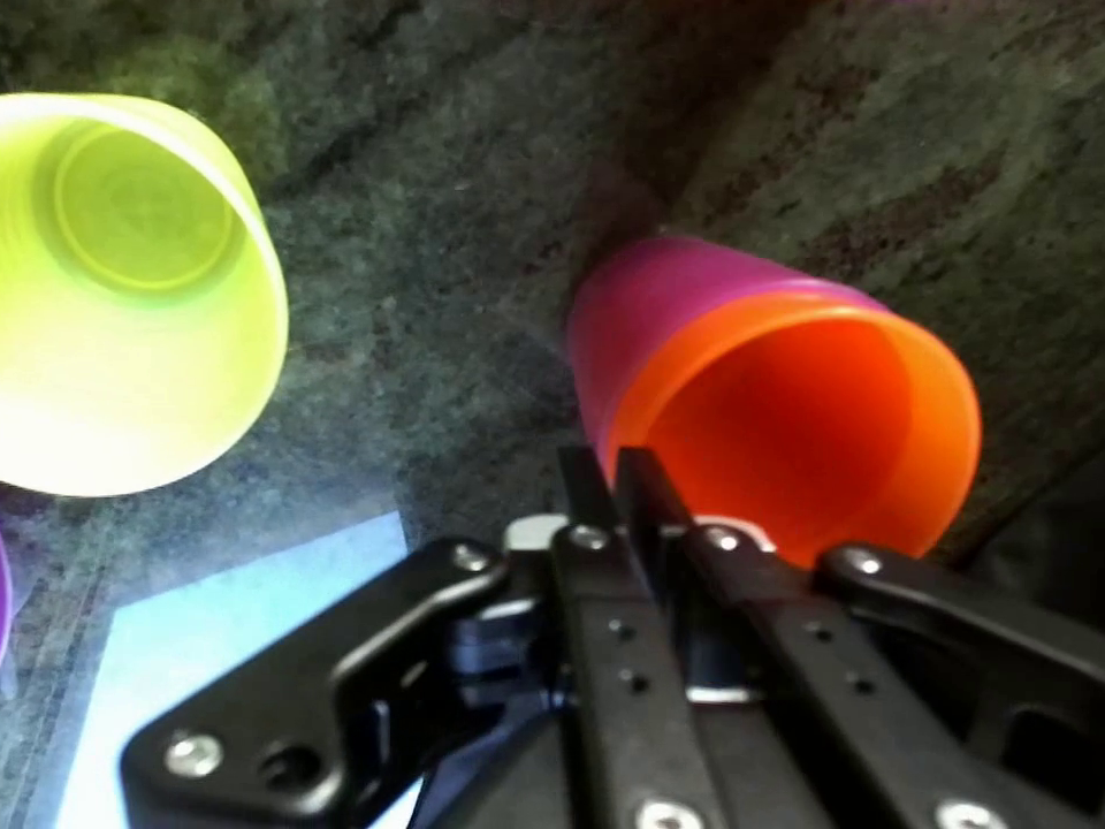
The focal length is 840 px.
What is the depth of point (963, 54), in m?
0.247
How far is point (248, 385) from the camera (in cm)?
17.3
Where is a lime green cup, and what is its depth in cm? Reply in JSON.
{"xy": [63, 295], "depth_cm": 22.2}
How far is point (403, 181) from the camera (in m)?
0.237
